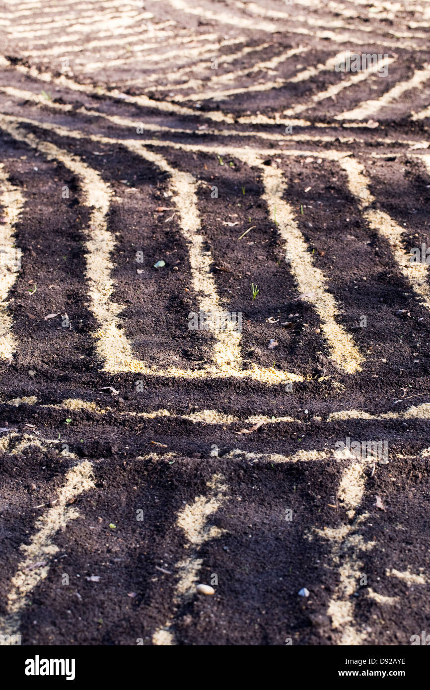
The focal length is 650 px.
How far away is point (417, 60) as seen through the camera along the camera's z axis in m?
10.2

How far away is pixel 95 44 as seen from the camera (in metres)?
11.3

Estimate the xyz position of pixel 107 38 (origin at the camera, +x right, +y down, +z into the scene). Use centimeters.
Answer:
(-192, -549, 1159)

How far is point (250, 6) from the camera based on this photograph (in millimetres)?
13227

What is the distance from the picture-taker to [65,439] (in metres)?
4.05

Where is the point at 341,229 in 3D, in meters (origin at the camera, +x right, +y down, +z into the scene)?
(1.21, -1.10, 6.15)

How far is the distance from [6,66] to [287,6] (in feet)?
20.1

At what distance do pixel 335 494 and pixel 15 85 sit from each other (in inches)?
334

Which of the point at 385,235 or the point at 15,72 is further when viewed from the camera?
the point at 15,72

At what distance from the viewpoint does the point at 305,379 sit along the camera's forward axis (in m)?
4.49

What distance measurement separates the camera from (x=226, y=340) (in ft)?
15.9

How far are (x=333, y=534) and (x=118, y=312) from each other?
2.55 meters

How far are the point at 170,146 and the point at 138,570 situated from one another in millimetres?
5697

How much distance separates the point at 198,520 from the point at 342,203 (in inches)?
161

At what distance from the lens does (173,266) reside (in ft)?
18.7

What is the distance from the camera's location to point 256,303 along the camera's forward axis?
206 inches

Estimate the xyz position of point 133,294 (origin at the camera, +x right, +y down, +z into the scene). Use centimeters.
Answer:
(-68, -42, 534)

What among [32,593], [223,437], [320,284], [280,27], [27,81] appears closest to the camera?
[32,593]

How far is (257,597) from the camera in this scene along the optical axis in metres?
3.08

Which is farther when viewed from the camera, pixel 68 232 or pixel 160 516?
pixel 68 232

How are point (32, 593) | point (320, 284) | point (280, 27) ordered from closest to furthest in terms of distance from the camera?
point (32, 593), point (320, 284), point (280, 27)

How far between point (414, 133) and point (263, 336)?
4.46 meters

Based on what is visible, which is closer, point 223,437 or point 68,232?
point 223,437
